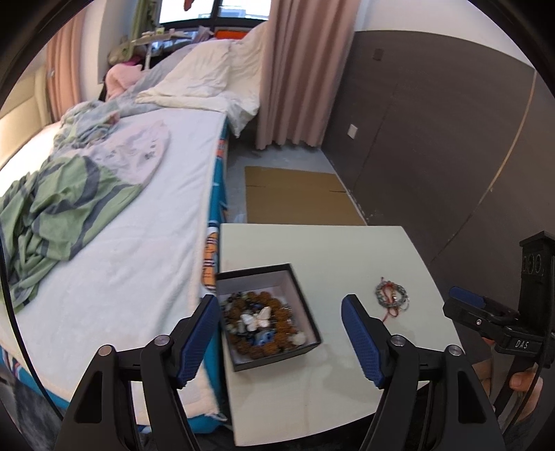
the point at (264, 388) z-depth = 21.9 centimetres
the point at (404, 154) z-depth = 85.2 centimetres
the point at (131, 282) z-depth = 26.9 centimetres
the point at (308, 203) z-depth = 122.6 centimetres
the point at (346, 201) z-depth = 131.5 centimetres
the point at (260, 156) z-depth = 151.7 centimetres
